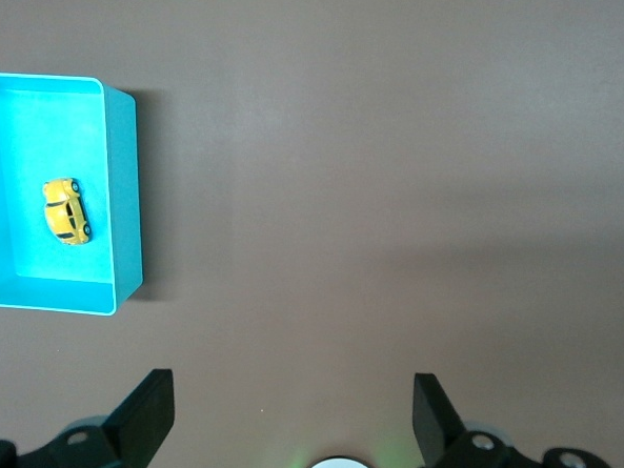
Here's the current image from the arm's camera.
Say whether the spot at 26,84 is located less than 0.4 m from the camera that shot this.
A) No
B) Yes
A
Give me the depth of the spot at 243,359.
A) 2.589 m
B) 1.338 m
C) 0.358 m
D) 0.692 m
D
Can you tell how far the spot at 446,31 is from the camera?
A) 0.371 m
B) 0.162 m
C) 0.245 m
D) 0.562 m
D
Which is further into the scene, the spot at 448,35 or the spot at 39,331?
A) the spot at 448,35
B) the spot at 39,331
B
